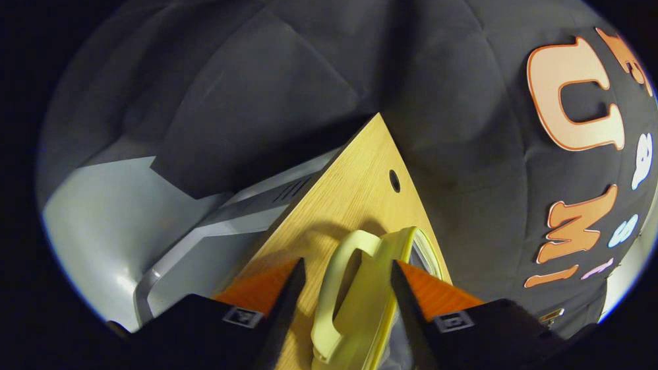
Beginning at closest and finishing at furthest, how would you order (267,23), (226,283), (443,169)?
(226,283) → (267,23) → (443,169)

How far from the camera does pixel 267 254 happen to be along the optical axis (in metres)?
0.154

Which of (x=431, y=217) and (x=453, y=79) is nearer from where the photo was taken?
(x=453, y=79)

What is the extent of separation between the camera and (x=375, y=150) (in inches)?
16.40

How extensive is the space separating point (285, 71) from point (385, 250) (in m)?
0.493

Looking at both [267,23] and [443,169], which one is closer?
[267,23]

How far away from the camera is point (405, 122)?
49.1cm

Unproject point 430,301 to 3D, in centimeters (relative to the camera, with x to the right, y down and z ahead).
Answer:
(4.9, 6.9, 8.3)

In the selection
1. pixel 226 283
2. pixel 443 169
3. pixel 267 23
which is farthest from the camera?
pixel 443 169

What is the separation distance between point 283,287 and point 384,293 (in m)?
0.096

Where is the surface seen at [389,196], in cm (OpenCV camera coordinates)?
(11.6, 2.6, 39.6)

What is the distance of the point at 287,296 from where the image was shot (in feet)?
0.313

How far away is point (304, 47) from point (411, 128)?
1.165ft

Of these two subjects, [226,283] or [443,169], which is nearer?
[226,283]

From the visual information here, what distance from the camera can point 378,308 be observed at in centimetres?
14.3

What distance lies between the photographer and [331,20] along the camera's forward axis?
340mm

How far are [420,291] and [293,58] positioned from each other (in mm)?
542

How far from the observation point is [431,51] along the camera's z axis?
32.9 centimetres

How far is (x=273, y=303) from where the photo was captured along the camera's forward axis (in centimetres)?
8.7

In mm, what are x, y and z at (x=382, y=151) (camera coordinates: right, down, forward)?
(118, -84, 450)

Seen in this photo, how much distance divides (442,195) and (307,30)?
1.979 feet

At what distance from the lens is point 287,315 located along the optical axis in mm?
89

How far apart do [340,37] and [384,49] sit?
0.110 m
